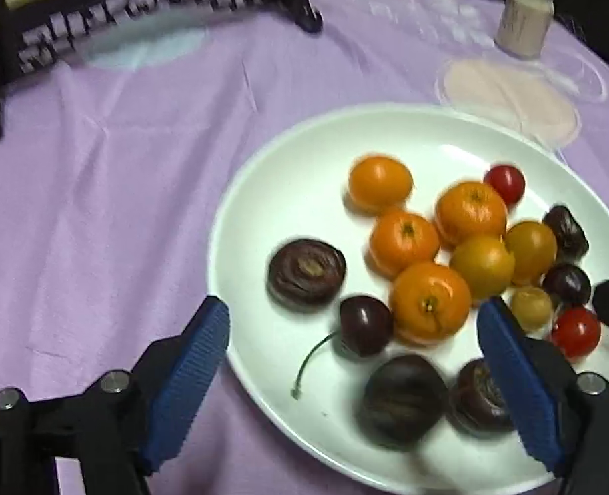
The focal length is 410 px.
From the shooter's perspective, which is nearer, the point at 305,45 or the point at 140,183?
the point at 140,183

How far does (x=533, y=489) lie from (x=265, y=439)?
0.135 metres

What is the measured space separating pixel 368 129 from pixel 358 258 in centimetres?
9.8

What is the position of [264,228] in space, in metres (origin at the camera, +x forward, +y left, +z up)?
(0.231, 0.023, 0.011)

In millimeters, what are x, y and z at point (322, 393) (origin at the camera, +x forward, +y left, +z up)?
(184, -7, -69)

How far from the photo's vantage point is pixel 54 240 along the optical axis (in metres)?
0.232

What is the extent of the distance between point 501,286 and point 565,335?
4.6cm

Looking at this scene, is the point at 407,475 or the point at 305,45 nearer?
the point at 407,475

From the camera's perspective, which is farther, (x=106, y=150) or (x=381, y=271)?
(x=106, y=150)

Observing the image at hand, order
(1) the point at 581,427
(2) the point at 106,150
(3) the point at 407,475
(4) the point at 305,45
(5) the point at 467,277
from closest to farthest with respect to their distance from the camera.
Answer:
(1) the point at 581,427 < (3) the point at 407,475 < (5) the point at 467,277 < (2) the point at 106,150 < (4) the point at 305,45

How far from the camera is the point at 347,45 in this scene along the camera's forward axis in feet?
1.348

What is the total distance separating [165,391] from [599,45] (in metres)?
1.581

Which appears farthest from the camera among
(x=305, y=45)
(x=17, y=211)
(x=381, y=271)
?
(x=305, y=45)

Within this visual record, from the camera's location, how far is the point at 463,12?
0.500 meters

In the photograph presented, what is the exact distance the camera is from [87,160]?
27.7 centimetres

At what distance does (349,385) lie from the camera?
7.46 inches

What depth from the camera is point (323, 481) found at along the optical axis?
0.550ft

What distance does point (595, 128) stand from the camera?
333 millimetres

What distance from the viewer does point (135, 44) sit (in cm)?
40.7

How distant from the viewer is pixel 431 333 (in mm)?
181

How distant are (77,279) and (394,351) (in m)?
0.185

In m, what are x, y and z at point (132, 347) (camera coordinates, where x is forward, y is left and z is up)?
(0.195, 0.089, -0.053)

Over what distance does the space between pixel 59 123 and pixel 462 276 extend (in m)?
0.346
